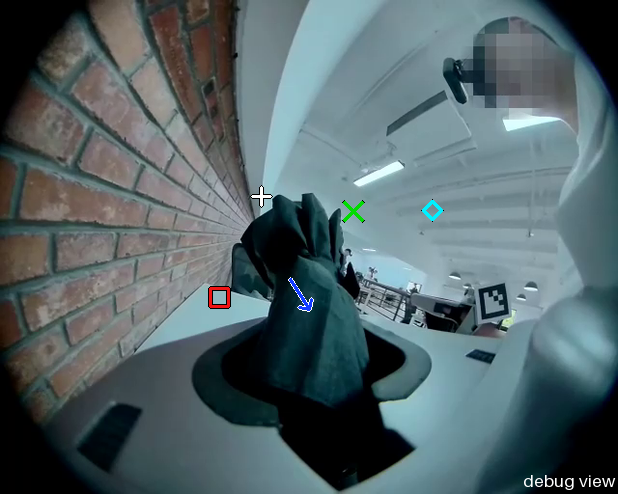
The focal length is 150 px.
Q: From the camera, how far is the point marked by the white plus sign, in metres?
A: 1.047 meters
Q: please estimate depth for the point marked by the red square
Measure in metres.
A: 0.670 meters
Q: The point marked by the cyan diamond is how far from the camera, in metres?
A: 3.125 meters
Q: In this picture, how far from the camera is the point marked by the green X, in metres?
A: 3.765 meters
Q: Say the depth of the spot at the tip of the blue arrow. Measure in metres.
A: 0.068 meters
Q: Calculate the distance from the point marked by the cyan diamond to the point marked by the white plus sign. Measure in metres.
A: 4.171 meters
